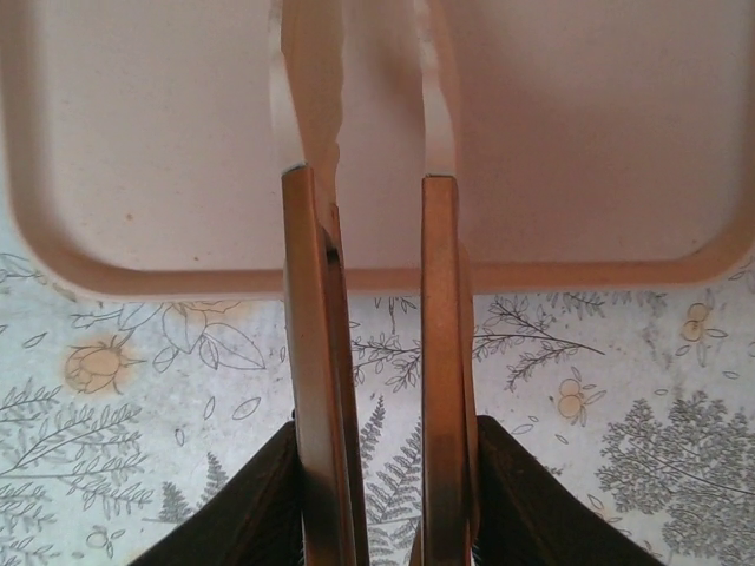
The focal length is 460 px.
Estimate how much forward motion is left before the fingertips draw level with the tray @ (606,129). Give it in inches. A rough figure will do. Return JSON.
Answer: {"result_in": 4}
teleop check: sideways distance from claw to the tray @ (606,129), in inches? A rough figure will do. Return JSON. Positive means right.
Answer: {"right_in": 3}
